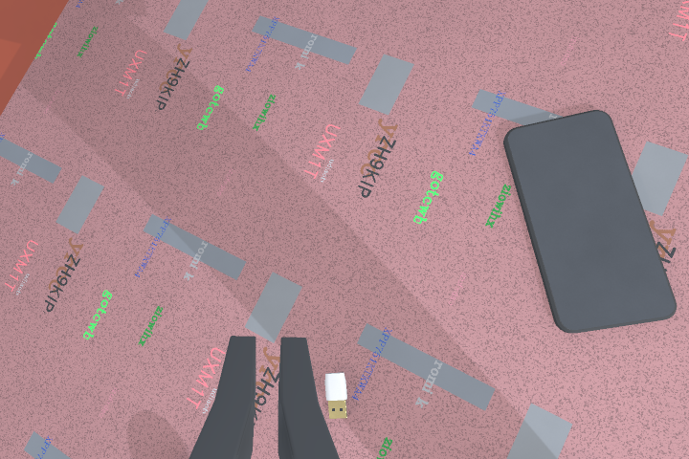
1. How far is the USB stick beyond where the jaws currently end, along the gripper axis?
11.6 cm
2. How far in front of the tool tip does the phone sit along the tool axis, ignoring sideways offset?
18.1 cm
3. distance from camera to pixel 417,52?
39.3 cm
